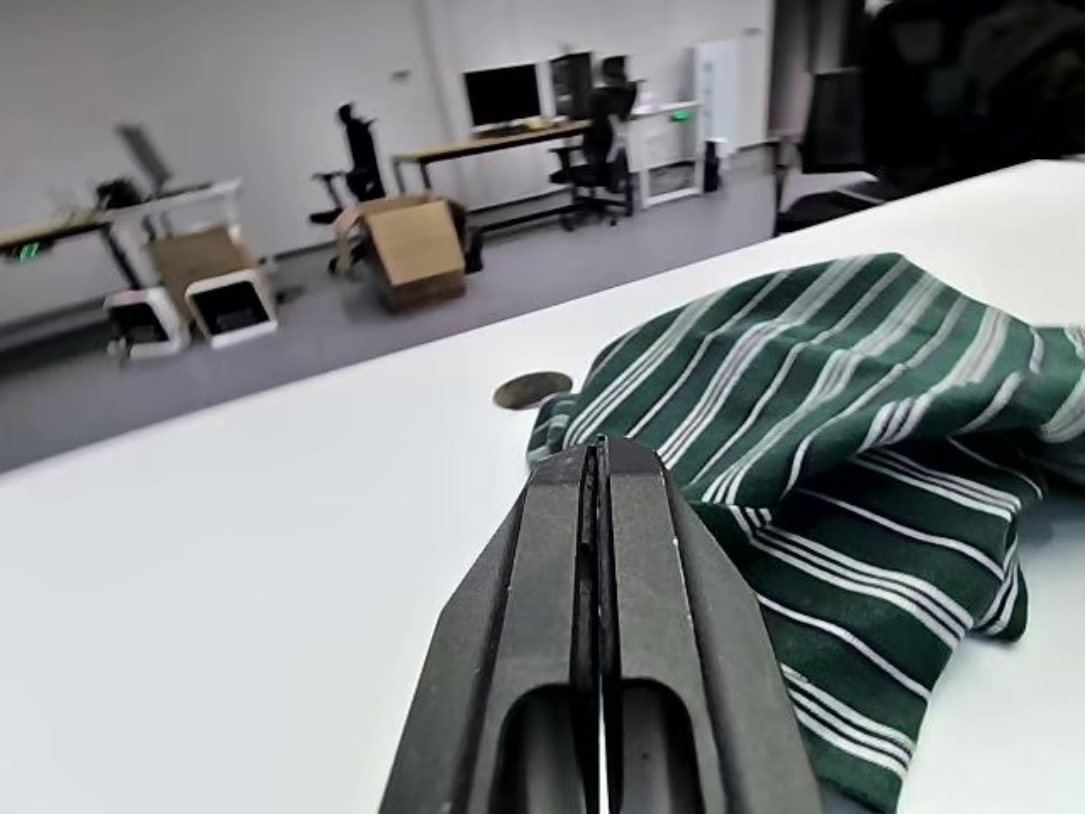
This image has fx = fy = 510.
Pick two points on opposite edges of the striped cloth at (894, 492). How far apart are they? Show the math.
True size: about 17.8 cm
Edges: (713, 295), (1023, 632)
Size in pixels = sqrt((1023 - 713)^2 + (632 - 295)^2) = 458 px
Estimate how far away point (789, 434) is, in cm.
18.1
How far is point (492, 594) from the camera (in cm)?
6.3
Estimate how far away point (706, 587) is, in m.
0.062
